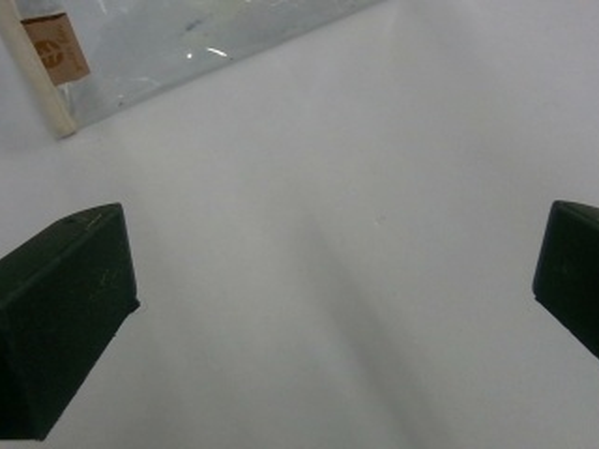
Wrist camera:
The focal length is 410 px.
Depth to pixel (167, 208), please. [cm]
19.6 centimeters
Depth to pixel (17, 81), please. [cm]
22.3 centimeters
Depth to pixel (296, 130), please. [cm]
21.1 centimeters
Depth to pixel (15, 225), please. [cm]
19.3 centimeters
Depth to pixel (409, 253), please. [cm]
18.7 centimeters
